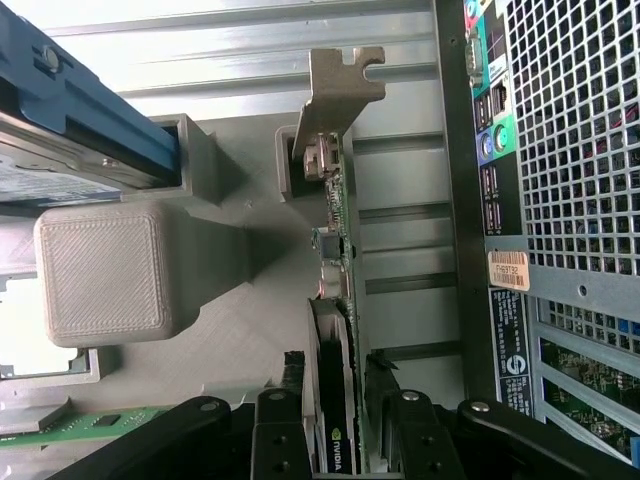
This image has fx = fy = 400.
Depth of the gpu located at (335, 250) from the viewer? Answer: 14.6 cm
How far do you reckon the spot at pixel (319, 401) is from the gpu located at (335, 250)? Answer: 5.5 cm
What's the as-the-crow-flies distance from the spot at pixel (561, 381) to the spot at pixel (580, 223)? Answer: 8.9 cm
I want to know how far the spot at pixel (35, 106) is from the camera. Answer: 9.0 cm
